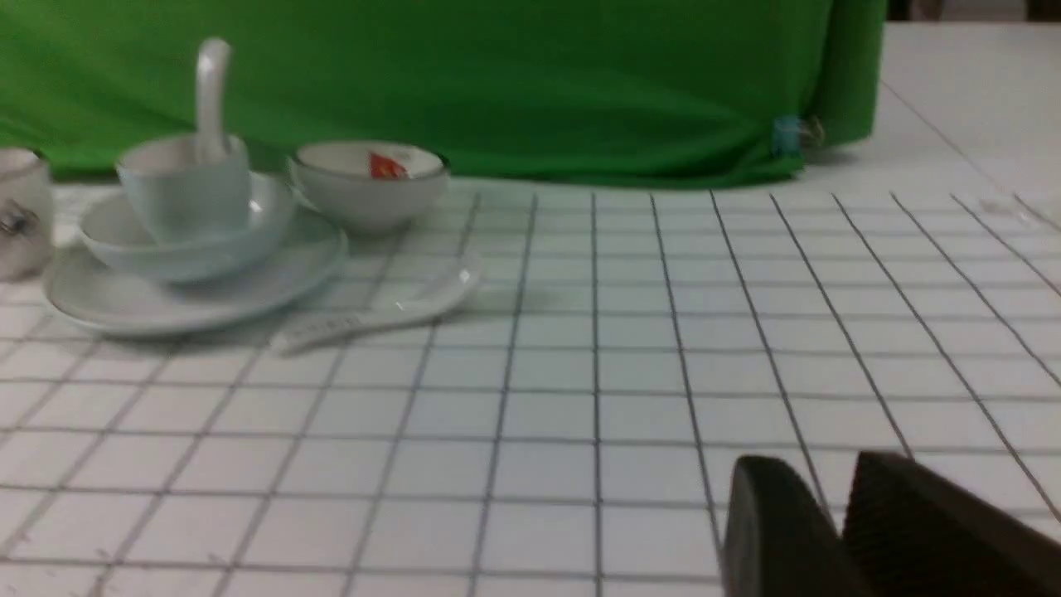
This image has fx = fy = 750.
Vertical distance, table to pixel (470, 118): 3.4 cm
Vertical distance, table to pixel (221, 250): 3.9 cm
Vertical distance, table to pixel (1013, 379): 0.0 cm
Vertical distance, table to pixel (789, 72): 7.1 cm
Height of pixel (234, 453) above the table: 0.0 cm
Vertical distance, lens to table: 23.7 cm
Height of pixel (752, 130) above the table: 2.4 cm
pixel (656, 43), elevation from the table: 9.5 cm
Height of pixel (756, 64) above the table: 7.9 cm
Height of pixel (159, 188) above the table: 7.1 cm
